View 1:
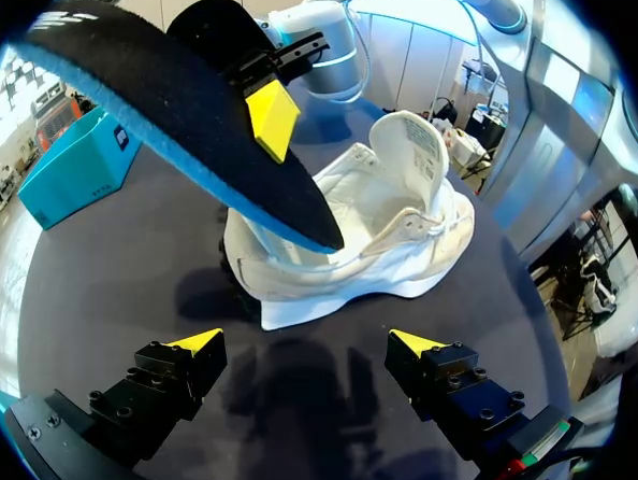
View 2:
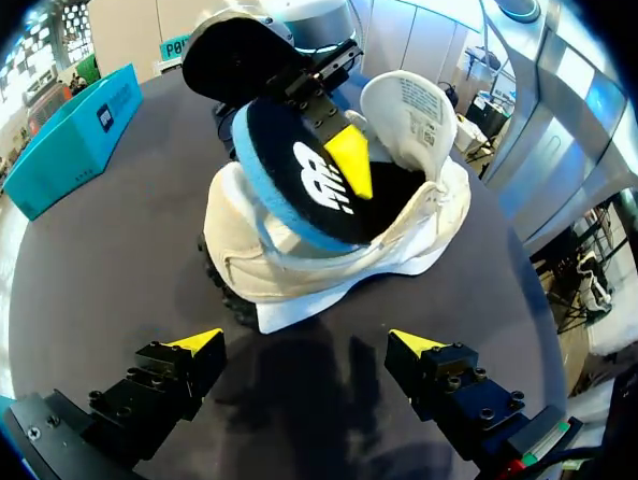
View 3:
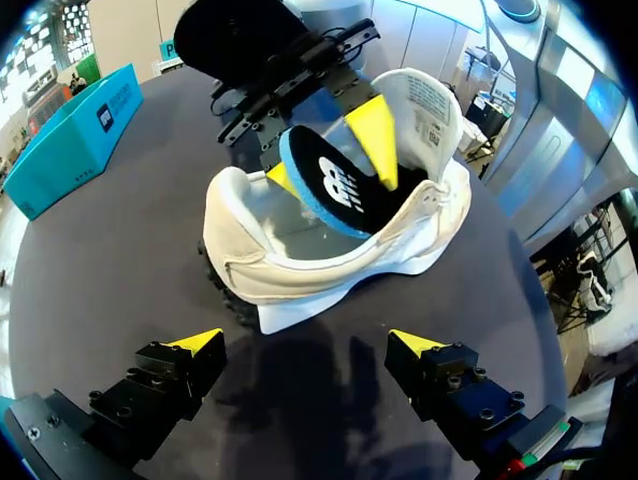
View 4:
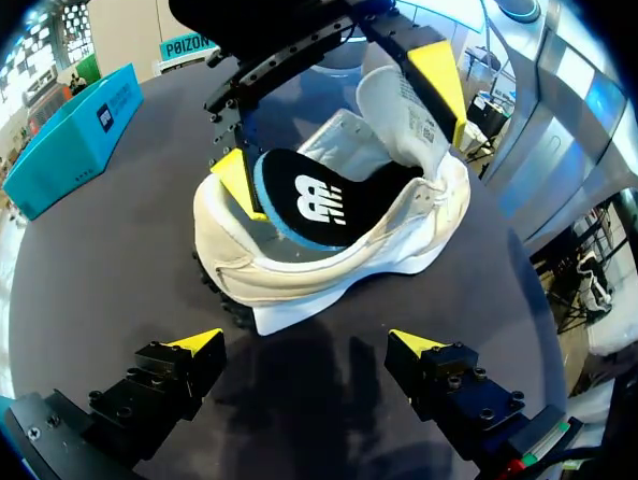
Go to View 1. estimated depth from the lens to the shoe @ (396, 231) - 143 millimetres
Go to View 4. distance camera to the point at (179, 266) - 193 millimetres
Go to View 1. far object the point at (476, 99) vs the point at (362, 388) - the point at (476, 99)
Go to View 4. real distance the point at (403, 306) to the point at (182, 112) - 510 millimetres
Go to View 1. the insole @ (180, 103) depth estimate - 44 millimetres
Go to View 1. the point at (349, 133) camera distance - 428 millimetres
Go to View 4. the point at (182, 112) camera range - 355 millimetres
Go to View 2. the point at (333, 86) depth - 150 millimetres
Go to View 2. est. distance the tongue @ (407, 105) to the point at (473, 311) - 213 millimetres
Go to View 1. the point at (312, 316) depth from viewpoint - 198 millimetres
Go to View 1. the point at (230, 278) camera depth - 218 millimetres
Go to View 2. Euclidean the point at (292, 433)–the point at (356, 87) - 618 millimetres
